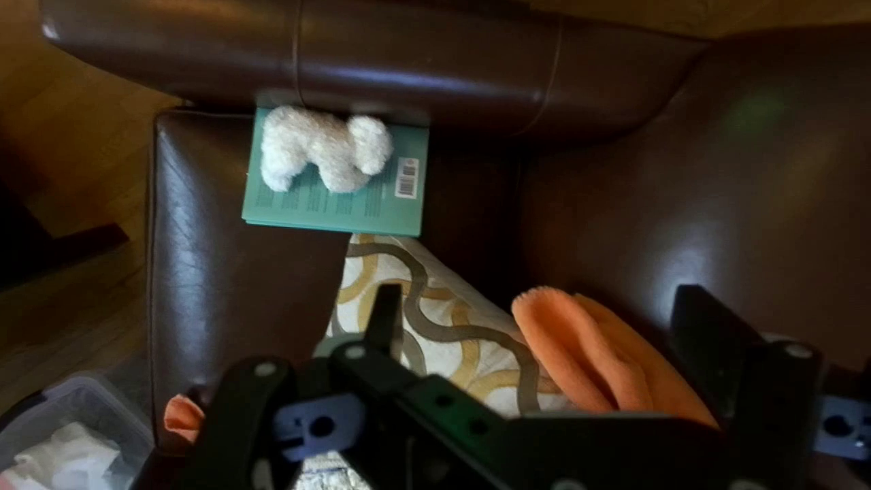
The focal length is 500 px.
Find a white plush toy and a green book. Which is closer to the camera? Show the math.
White plush toy: pixel (307, 137), depth ~ 63.5 cm
Green book: pixel (382, 209), depth ~ 69.9 cm
Depths: 63.5 < 69.9
Closer to the camera: white plush toy
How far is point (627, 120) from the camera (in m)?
0.59
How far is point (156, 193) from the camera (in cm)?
70.5
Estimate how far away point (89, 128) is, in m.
1.06
